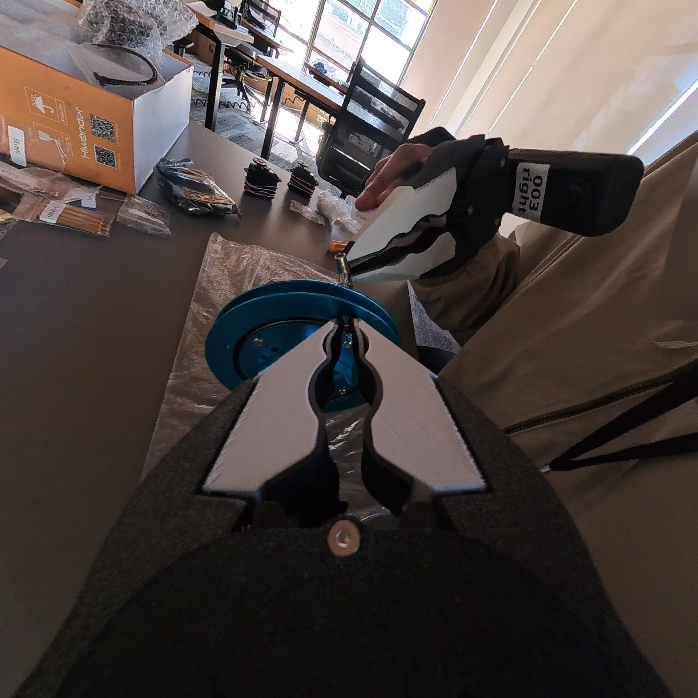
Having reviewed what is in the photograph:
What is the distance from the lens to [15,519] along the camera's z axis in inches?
5.15

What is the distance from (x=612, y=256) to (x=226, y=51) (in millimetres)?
4285

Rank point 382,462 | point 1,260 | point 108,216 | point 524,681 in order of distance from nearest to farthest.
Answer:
point 524,681 < point 382,462 < point 1,260 < point 108,216

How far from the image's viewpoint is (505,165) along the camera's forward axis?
0.730ft

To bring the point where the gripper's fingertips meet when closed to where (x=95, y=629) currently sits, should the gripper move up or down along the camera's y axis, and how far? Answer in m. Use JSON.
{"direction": "down", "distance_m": 0.057}

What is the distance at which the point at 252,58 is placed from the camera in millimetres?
3077

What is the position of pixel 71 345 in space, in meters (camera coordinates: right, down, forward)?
(-0.180, -0.002, 0.190)

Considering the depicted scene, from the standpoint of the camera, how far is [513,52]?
3.618 meters

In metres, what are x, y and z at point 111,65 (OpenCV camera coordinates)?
(-0.288, -0.343, 0.354)

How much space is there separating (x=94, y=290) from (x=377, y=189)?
0.745 ft

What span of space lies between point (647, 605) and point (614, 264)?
25.1cm

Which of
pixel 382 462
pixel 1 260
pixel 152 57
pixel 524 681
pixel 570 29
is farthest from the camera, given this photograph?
pixel 570 29

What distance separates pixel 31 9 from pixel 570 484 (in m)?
0.792

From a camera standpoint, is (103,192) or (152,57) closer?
(103,192)

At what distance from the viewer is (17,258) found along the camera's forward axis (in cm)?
21.2

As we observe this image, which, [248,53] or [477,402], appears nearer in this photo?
[477,402]

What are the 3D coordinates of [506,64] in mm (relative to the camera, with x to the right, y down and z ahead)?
(1972, -3572, 3672)

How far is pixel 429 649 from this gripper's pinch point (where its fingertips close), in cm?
12.6

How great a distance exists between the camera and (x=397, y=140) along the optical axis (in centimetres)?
188.5

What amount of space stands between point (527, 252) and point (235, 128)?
3.614m

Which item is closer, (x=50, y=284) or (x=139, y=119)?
(x=50, y=284)

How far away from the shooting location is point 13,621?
0.372ft

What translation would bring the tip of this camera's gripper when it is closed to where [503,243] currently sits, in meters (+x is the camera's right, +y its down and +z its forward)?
(0.196, -0.119, 0.218)

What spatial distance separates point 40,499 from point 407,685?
18.6 cm

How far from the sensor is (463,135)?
13.734 ft

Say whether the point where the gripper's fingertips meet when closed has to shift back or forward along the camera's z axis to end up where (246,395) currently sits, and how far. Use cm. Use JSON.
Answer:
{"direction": "back", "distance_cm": 6.5}

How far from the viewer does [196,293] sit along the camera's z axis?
266mm
